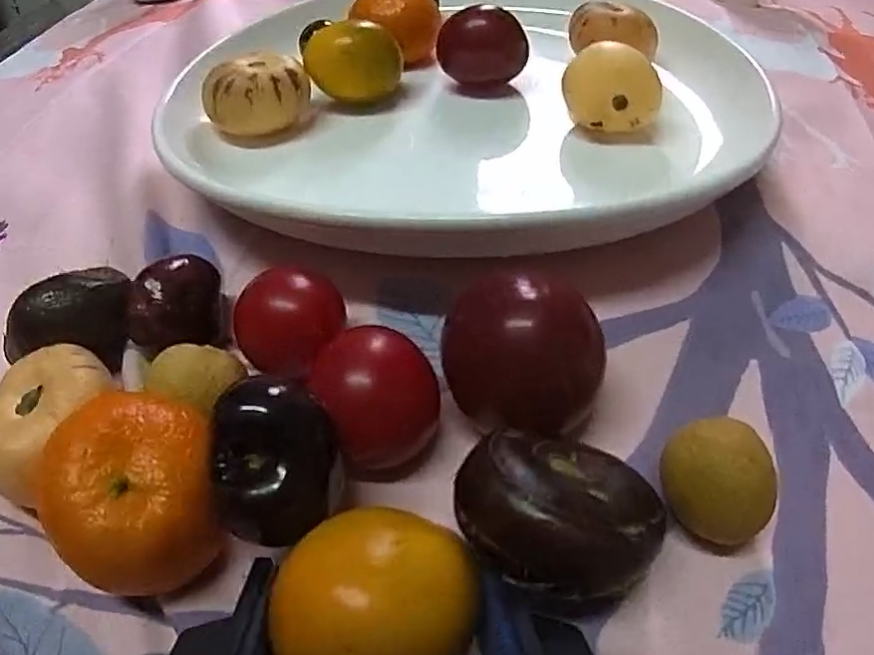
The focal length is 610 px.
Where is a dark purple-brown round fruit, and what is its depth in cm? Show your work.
Pixel: (520, 341)
Edge pixels: (442, 343), (605, 361)
Size in pixels = sqrt((605 - 442)**2 + (361 - 343)**2) = 164 px
Actual size ~ 3.7 cm
Distance from the camera = focal length * actual size / size in pixels = 610 * 3.7 / 164 = 13.8 cm
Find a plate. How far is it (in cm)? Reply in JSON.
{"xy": [437, 169], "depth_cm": 20.8}
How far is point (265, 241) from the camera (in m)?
0.20
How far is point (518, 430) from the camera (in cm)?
13.2
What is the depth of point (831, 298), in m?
0.16
